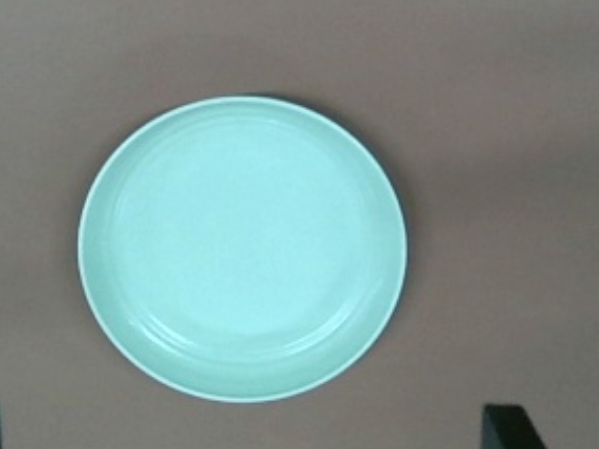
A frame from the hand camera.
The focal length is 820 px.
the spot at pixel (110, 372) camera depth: 55.5 centimetres.
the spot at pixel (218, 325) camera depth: 53.8 centimetres.
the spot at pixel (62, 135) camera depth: 49.9 centimetres.
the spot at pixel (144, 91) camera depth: 48.9 centimetres.
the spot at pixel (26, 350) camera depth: 55.0 centimetres.
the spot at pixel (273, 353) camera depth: 54.0 centimetres.
